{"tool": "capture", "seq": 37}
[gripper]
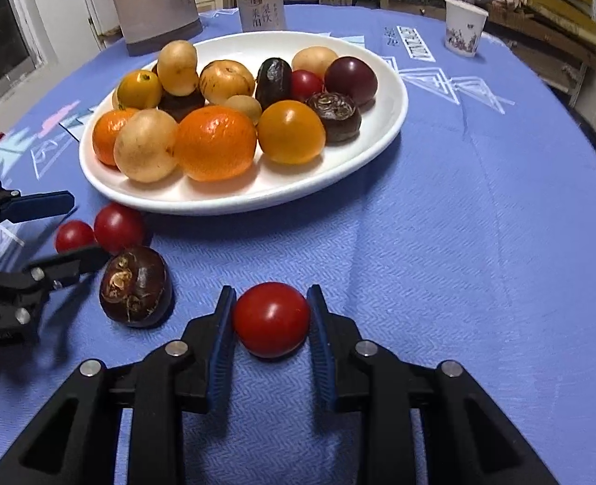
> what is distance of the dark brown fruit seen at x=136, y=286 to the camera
about 111 mm
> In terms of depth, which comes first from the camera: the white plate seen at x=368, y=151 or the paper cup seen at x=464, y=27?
the white plate
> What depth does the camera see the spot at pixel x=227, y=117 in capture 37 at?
about 135 mm
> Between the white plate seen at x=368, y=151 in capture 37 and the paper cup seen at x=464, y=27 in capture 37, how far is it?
about 371 mm
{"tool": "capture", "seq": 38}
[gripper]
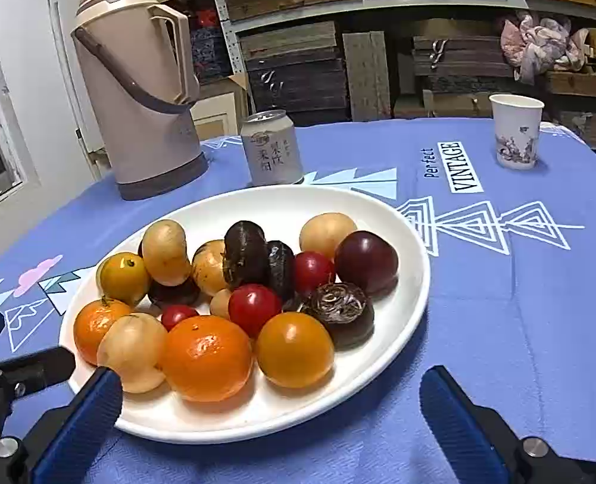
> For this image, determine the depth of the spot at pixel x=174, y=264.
about 226 mm
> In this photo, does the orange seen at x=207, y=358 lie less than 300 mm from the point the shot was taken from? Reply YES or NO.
YES
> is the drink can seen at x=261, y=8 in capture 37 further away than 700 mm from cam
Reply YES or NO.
NO
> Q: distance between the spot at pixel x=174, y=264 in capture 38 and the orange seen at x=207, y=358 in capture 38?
about 84 mm
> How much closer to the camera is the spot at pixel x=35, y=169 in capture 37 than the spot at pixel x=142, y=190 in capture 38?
316 mm
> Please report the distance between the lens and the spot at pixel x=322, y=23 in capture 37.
about 383 mm
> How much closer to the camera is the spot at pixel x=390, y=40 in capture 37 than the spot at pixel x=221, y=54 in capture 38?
1059 mm
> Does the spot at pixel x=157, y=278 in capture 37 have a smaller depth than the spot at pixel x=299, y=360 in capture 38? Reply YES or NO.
YES
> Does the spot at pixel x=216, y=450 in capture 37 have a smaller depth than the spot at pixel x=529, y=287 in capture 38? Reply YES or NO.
YES
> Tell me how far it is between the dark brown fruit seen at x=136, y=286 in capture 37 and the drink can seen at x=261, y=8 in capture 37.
about 374 mm
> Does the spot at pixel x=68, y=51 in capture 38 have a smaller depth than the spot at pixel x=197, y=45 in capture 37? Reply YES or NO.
NO
